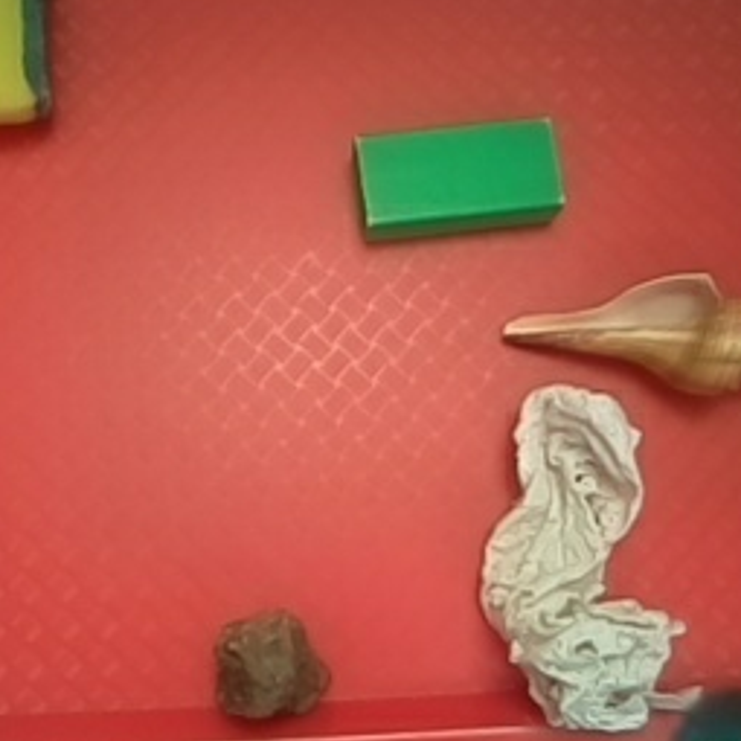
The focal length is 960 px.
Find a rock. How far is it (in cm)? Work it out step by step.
Position in the image: (268, 661)
Opposite edges: (273, 611), (273, 716)
Span in the image = 716 − 611 = 105 px
Real span ≈ 2.9 cm
Distance from the camera = focal length × real span / span in the image = 960 × 2.9 / 105 = 26.5 cm
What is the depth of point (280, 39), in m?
0.314
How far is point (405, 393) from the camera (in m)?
0.303
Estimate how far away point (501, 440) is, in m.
0.303
